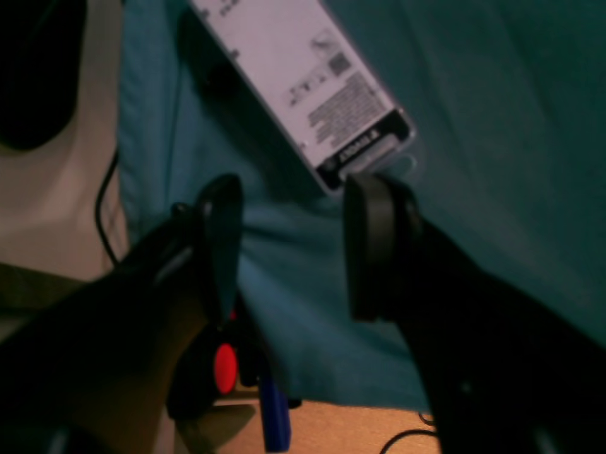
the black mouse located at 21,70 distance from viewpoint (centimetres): 20.7
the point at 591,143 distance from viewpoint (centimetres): 14.8
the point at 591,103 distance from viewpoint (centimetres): 14.7
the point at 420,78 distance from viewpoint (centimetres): 16.0
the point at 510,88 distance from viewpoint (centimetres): 15.3
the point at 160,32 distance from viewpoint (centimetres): 17.4
